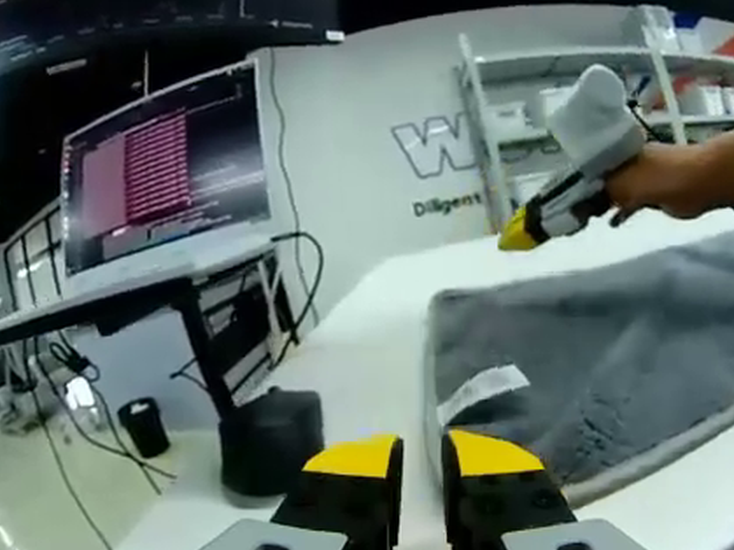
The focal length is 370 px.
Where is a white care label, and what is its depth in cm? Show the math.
Location: (493, 382)
Opposite edges: (438, 411), (520, 370)
Size in pixels = √((520 − 438)² + (411 − 370)²) = 92 px
True size ≈ 5.2 cm
Depth = focal length × true size ÷ size in pixels = 370 × 5.2 ÷ 92 = 20.9 cm
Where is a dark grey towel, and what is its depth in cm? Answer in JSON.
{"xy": [645, 352], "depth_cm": 20.0}
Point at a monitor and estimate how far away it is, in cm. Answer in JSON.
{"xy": [165, 169], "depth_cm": 37.8}
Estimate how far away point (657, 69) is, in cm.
207.4
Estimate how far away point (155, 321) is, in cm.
162.4
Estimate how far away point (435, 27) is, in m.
2.687
